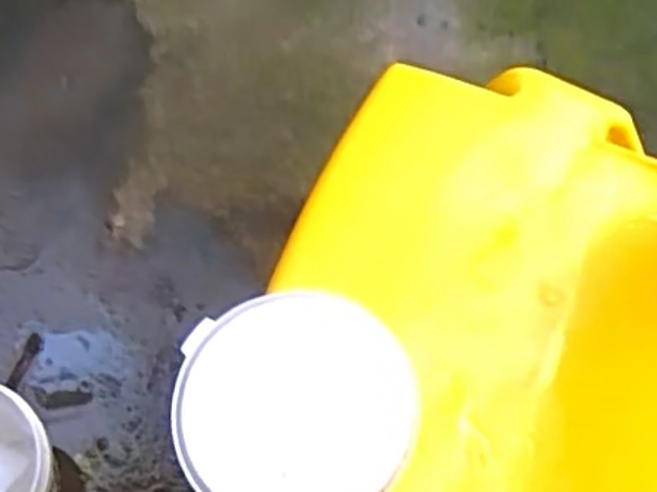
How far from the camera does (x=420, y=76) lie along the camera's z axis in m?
0.542

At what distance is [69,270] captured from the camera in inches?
29.37

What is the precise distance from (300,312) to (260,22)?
0.462 metres

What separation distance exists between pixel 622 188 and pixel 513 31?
1.340ft

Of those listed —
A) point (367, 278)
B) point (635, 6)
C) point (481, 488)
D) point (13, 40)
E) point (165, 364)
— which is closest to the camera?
point (481, 488)

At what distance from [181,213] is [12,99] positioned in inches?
7.28

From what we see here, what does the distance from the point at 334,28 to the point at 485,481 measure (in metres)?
0.516

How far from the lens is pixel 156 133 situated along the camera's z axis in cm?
80.3

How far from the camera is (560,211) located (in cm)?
52.1

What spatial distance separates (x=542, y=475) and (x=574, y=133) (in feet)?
0.648

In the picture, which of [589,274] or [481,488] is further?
[589,274]

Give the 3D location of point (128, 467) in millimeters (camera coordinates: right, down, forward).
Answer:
(-157, 175, 684)

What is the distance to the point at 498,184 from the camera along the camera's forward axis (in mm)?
522

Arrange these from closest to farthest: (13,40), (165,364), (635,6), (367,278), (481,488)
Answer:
1. (481,488)
2. (367,278)
3. (165,364)
4. (13,40)
5. (635,6)

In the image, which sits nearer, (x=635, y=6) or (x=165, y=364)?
(x=165, y=364)

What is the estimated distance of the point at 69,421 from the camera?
27.30 inches

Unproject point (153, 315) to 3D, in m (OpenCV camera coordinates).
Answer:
(-0.146, 0.058, 0.737)

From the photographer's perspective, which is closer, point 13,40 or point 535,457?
point 535,457

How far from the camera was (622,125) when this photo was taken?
54.0 centimetres

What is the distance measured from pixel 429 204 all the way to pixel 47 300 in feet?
1.206

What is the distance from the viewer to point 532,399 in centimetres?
48.8

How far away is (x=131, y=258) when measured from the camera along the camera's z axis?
76.0 centimetres

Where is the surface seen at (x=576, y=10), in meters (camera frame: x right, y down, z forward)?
(0.238, -0.226, 0.903)
